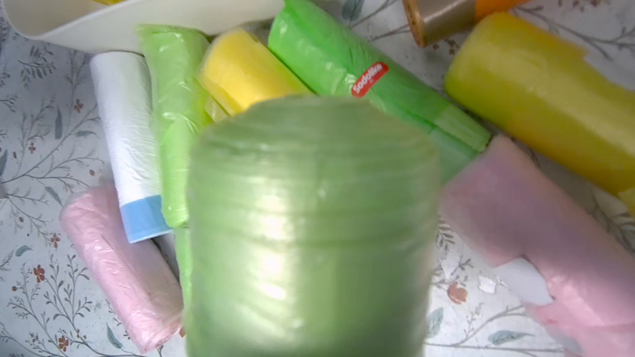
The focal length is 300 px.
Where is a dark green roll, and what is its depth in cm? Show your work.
Position in the image: (332, 59)
Opposite edges: (275, 19), (470, 160)
Size in the image = sqrt((470 - 275)**2 + (160 - 19)**2) = 241 px
Physical size ~ 14.2 cm
Depth = focal length * physical size / size in the image = 300 * 14.2 / 241 = 17.7 cm
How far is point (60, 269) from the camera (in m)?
0.32
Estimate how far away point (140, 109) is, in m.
0.24
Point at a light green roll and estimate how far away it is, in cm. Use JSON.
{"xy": [173, 47], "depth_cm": 21.8}
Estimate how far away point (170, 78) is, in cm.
21.9
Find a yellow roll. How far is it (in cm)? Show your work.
Position in the image: (244, 76)
Opposite edges: (222, 107), (274, 56)
Size in the image = sqrt((274 - 222)**2 + (107 - 56)**2) = 73 px
Physical size ~ 4.8 cm
Depth = focal length * physical size / size in the image = 300 * 4.8 / 73 = 19.7 cm
